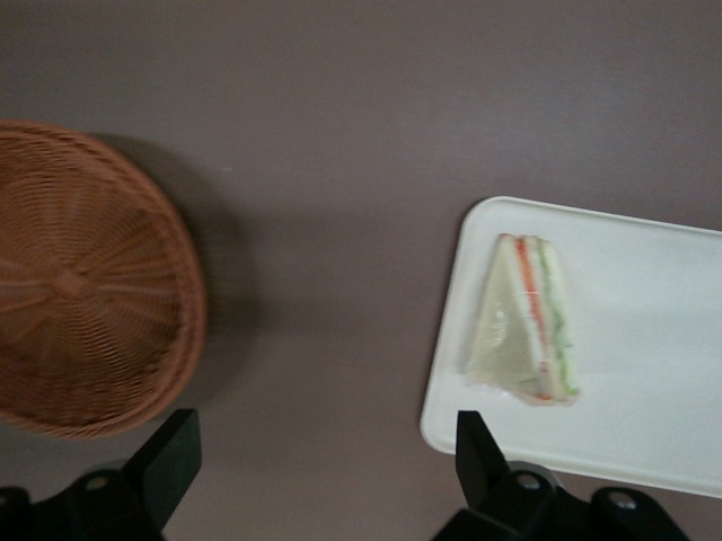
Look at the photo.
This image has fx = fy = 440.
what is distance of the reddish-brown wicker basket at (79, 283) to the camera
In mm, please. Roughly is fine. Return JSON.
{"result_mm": 423}
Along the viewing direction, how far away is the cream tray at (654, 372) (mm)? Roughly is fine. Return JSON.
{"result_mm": 429}
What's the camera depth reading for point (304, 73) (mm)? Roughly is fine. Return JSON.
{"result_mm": 382}
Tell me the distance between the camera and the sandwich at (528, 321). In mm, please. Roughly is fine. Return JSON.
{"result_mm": 353}
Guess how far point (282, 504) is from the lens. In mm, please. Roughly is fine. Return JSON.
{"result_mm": 494}
